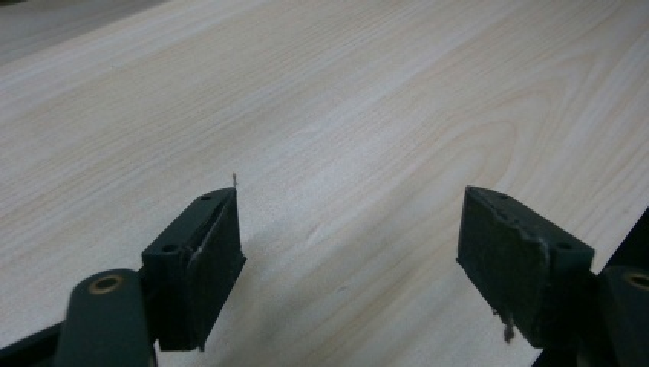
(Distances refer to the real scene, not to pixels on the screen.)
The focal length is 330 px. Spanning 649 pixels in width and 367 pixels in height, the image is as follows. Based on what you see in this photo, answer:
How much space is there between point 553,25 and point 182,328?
9.14 inches

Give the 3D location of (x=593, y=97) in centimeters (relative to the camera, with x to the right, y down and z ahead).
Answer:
(13.5, -4.4, 16.6)

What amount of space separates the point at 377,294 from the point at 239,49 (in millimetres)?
123

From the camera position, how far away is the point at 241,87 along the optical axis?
0.145 m

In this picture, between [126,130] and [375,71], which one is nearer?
[126,130]

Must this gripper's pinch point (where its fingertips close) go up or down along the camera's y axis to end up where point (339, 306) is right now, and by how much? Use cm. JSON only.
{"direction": "down", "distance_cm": 3.4}

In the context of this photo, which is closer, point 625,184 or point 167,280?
point 167,280

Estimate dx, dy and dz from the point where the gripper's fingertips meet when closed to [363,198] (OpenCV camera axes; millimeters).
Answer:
(5, -2, 16)

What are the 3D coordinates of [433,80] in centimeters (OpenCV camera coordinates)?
(5.3, -5.0, 15.9)

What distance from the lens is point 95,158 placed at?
0.125 meters

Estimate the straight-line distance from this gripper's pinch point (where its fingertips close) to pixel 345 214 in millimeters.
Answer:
13

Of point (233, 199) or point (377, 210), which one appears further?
point (377, 210)

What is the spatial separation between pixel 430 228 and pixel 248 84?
98mm

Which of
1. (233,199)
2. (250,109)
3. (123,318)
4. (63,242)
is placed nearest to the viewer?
(123,318)

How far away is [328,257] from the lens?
0.387 feet

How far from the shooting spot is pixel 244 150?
132 mm

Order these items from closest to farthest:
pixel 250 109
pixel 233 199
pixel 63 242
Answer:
1. pixel 233 199
2. pixel 63 242
3. pixel 250 109

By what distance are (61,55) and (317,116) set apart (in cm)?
11.4

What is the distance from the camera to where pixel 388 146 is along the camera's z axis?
0.141 meters

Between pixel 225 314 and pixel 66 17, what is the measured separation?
0.154 meters

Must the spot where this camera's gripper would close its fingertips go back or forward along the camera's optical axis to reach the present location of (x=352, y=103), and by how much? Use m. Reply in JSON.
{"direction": "forward", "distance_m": 0.035}

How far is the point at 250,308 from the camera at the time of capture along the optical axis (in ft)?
0.355

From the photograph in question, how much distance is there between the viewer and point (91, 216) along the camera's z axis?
11.5 centimetres

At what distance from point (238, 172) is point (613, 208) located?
0.512ft

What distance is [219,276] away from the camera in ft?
0.259

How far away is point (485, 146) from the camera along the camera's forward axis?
146 millimetres

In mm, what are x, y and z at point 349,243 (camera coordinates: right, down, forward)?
(9, 22, 121)
